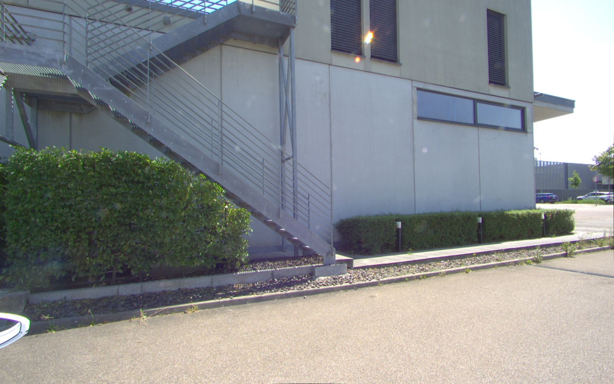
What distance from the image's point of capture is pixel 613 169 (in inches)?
1409

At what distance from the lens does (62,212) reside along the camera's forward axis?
415cm

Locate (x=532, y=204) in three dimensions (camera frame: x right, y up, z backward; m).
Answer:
(8.50, -0.24, -11.84)

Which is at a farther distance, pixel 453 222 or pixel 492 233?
pixel 492 233

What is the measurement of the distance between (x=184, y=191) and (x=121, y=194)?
2.73 feet

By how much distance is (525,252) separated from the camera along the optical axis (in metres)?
7.88

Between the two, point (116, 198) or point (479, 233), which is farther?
point (479, 233)

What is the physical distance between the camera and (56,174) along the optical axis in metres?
4.14

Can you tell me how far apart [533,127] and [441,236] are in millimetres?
7174

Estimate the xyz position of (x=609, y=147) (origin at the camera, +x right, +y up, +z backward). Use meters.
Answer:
(34.50, 5.57, -35.85)

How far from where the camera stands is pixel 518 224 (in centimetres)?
960

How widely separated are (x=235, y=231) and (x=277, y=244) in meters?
2.66

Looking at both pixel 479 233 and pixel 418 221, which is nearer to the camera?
pixel 418 221

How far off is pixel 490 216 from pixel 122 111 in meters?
9.29

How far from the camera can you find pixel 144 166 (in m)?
4.62

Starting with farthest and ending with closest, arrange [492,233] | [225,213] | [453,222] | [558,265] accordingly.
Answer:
1. [492,233]
2. [453,222]
3. [558,265]
4. [225,213]

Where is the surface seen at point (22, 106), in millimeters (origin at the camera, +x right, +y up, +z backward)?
(-4931, 1519, -5427)

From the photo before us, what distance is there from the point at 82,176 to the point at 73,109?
2.80 m

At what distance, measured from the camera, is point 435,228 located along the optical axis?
826cm

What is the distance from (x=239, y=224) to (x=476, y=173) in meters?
8.87

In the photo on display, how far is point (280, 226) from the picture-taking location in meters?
6.52

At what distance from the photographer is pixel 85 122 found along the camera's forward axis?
20.5ft

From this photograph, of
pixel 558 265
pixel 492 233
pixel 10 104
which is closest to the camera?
pixel 10 104
